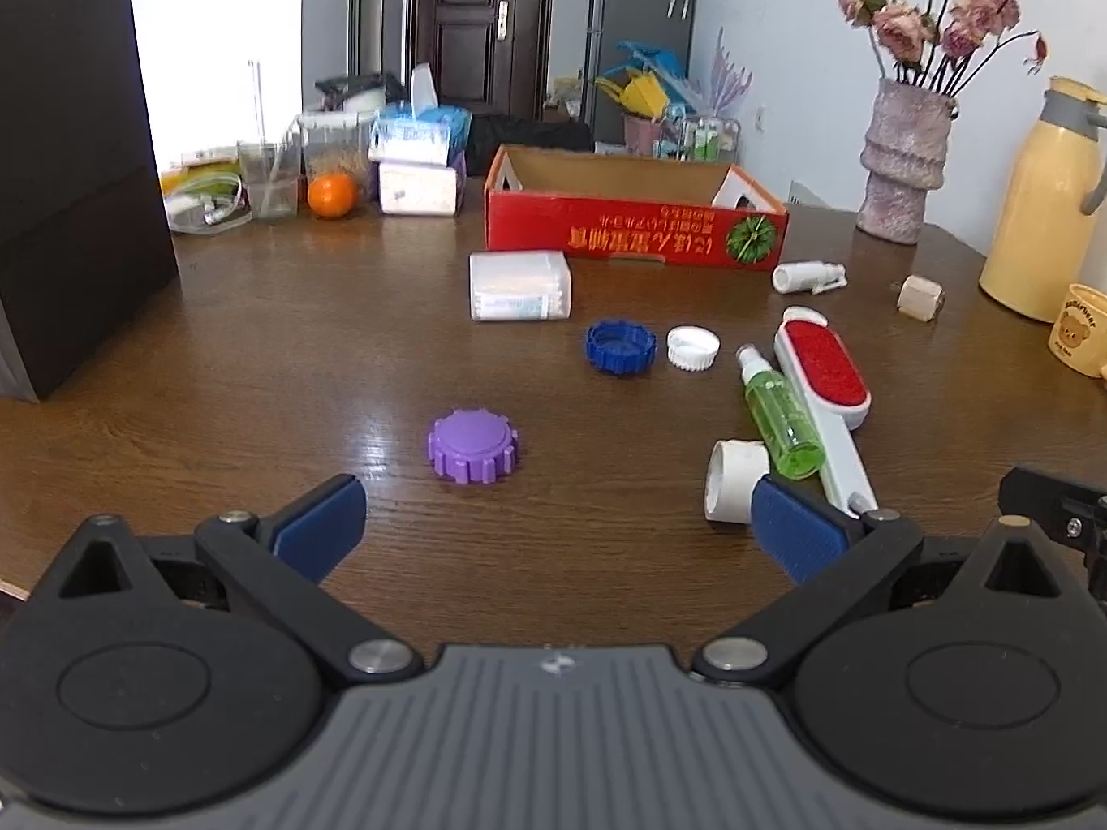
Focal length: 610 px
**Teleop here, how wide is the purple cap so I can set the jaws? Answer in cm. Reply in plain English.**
Roughly 5.3 cm.

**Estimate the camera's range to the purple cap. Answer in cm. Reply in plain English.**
34.2 cm from the camera.

